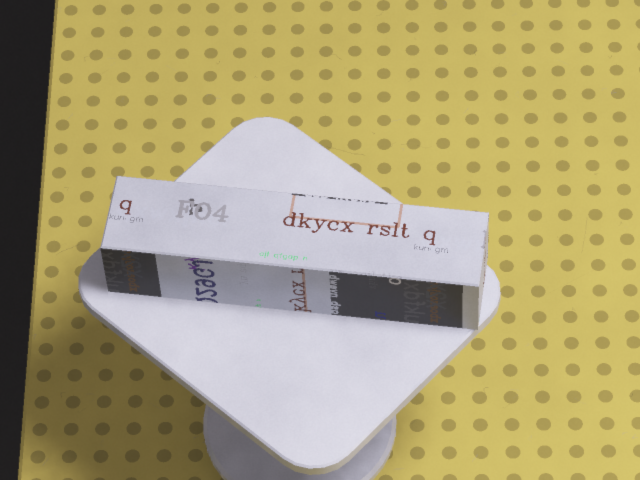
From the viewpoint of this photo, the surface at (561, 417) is 4.7 ft away.
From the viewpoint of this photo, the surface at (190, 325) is 4.3 ft away.
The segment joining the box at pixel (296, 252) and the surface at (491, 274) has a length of 0.3 ft.
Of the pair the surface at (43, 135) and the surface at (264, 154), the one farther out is the surface at (43, 135).
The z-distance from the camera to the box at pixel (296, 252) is 4.2 ft.
